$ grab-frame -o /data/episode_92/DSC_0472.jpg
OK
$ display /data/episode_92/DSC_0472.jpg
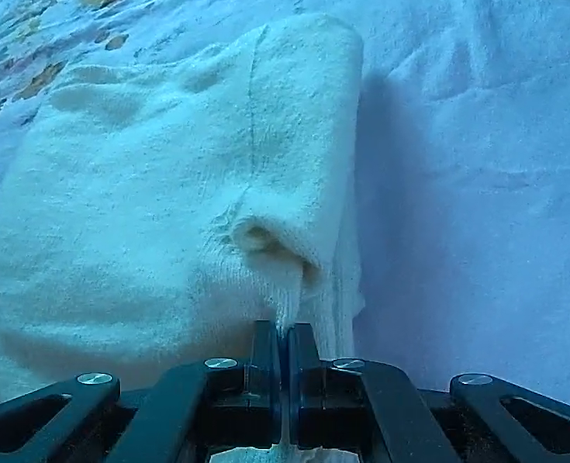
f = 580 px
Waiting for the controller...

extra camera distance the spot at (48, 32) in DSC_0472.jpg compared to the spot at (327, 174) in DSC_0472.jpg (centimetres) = 33.7
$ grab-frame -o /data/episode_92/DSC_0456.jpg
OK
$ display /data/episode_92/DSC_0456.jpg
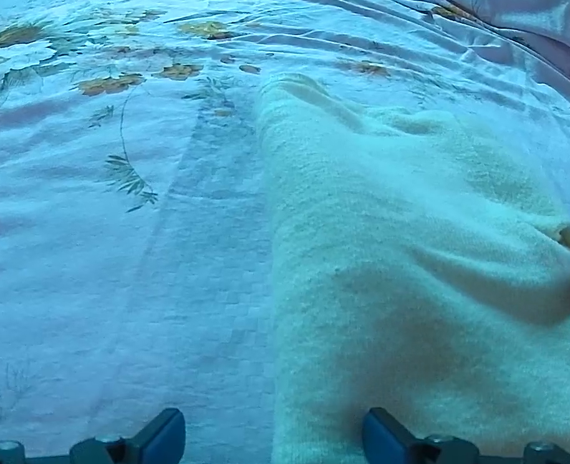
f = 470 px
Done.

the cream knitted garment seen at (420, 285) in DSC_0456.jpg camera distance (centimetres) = 17.9
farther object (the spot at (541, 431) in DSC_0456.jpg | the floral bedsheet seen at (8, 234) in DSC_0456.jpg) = floral bedsheet seen at (8, 234) in DSC_0456.jpg
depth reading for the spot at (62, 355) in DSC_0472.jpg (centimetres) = 17.0
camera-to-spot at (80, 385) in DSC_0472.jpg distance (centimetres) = 8.6
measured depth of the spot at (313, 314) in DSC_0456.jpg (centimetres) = 16.8
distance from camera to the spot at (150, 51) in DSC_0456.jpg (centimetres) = 44.1
